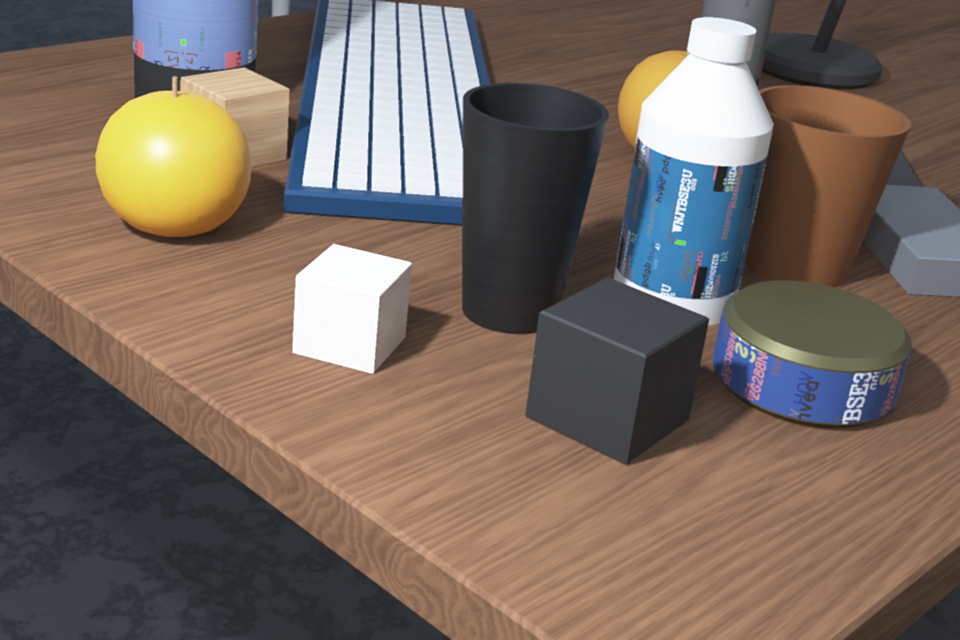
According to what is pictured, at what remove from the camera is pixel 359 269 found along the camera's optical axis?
595mm

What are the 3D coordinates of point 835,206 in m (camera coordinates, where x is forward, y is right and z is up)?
(0.694, 0.183, 0.058)

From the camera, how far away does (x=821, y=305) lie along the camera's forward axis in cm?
62.1

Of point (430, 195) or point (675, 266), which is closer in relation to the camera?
point (675, 266)

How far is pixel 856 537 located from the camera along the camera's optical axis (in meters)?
0.517

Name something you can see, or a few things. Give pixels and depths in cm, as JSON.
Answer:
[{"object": "block", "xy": [615, 368], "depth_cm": 53.4}, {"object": "can", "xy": [811, 353], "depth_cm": 57.6}]

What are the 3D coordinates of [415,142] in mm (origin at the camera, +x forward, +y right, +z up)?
(815, -39, 107)

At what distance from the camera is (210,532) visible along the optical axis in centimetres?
147.4

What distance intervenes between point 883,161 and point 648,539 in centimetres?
28.5

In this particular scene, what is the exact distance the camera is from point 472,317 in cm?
64.5

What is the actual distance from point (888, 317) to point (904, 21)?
2.637 feet

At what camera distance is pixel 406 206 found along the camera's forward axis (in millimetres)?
741

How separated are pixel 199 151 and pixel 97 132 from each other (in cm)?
19.3

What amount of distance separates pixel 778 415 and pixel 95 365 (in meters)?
0.310

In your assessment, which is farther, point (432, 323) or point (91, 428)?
point (91, 428)

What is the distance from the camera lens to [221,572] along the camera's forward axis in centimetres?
141.5

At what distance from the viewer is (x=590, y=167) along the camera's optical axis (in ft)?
1.997

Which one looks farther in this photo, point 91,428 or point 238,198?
point 91,428
